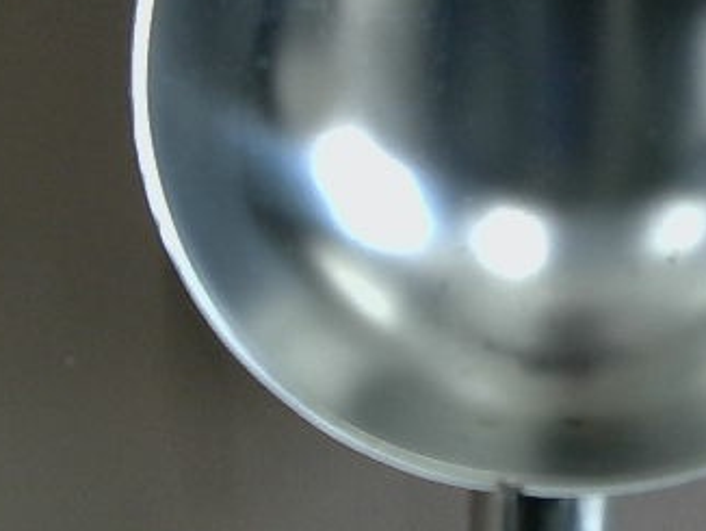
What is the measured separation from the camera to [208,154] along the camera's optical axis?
134 mm

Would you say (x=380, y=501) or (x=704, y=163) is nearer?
(x=704, y=163)

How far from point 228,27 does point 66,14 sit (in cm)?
4.1

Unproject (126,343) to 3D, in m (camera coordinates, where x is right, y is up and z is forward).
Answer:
(-0.038, -0.013, 0.175)

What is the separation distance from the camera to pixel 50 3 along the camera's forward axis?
16.1cm

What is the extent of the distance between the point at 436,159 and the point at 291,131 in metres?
0.020

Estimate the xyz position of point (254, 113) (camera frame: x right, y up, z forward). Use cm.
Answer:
(-1.3, 2.0, 13.5)

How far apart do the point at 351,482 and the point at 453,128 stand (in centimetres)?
7.1

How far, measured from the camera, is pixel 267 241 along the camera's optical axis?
0.136 metres

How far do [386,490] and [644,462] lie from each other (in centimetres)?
6.0

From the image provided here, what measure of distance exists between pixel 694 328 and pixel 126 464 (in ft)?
0.332

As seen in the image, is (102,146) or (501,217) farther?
(102,146)

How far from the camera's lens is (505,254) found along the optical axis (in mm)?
136

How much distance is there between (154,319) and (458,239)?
0.201 ft

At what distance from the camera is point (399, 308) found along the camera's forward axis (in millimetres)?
137

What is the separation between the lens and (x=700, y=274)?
132mm

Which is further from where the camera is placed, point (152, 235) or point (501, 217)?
point (152, 235)

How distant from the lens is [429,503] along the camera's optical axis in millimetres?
177

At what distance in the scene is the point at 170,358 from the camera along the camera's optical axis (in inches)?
6.88

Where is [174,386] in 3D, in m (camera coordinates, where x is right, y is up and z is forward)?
(-0.030, -0.021, 0.176)

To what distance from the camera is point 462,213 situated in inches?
5.37
